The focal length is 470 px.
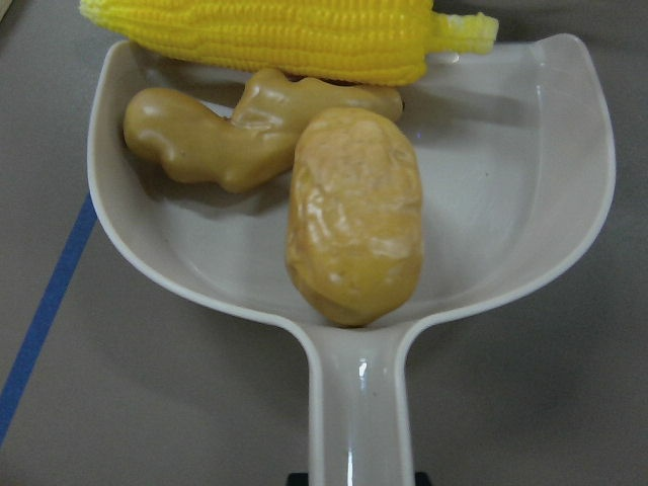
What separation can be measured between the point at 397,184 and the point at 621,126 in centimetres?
14.9

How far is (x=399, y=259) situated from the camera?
0.561 feet

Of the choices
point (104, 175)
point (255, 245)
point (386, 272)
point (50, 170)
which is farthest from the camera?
point (50, 170)

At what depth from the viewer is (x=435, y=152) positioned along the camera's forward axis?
0.238 m

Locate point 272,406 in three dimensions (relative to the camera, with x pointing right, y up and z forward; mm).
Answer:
(-23, -73, 213)

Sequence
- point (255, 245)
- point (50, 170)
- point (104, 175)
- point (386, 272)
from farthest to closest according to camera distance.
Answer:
1. point (50, 170)
2. point (255, 245)
3. point (104, 175)
4. point (386, 272)

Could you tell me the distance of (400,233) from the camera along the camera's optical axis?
0.173 metres

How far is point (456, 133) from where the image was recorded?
9.45 inches

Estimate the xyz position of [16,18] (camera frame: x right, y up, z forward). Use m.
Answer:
(-0.178, 0.131, 0.270)

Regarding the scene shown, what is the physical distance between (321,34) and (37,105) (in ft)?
0.535

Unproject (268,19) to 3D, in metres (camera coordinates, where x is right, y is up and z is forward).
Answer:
(-0.024, 0.098, 0.205)

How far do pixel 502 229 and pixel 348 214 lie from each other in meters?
0.092

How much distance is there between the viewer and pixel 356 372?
0.155 m

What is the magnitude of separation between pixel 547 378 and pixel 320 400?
0.399ft

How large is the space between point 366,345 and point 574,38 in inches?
7.59

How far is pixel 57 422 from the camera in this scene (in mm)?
213

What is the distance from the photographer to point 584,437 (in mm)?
207

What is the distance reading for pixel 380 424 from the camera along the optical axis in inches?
5.83

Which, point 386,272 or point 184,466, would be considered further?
point 184,466

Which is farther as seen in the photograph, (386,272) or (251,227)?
(251,227)

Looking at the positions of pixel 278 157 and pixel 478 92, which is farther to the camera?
pixel 478 92

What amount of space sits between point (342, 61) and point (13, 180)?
0.589 ft

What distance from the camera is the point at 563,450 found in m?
0.206
